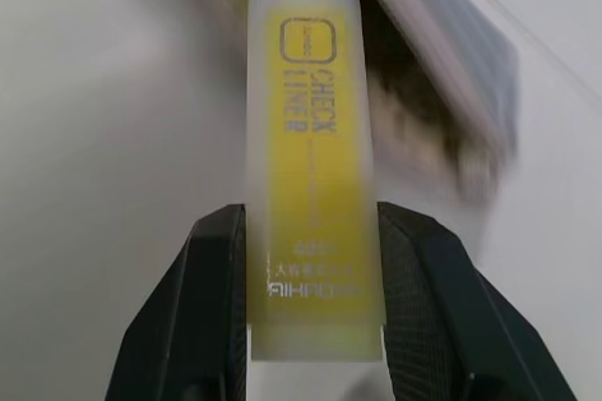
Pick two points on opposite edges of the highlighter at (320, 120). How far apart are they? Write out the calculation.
Real size: about 2.4 cm
Edge pixels: (246, 121), (369, 120)
Apparent size = sqrt((369 - 246)^2 + (121 - 120)^2) = 123 px
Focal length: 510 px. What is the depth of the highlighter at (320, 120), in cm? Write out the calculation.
Distance from the camera = focal length * real size / apparent size = 510 * 2.4 / 123 = 10.0 cm
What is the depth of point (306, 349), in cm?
8.3
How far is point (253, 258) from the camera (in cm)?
8.8
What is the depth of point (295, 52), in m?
0.10
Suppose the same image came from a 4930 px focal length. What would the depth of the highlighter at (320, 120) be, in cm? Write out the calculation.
Distance from the camera = focal length * real size / apparent size = 4930 * 2.4 / 123 = 96.2 cm
